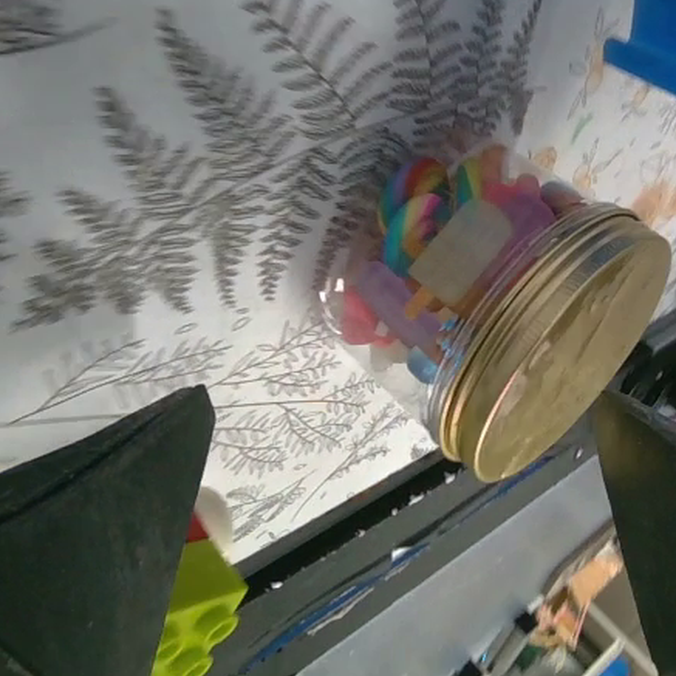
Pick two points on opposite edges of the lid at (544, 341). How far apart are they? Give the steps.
Real span ≈ 7.6 cm
Edges: (457, 459), (636, 220)
Span in the image = √((636 - 457)² + (459 - 220)²) = 299 px
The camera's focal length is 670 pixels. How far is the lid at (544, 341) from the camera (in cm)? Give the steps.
Depth = focal length × real span / span in the image = 670 × 7.6 / 299 = 17.0 cm
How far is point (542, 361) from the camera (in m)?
0.165
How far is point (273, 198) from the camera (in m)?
0.164
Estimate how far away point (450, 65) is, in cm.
17.8
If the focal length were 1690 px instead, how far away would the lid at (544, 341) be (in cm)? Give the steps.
Depth = focal length × real span / span in the image = 1690 × 7.6 / 299 = 43.0 cm
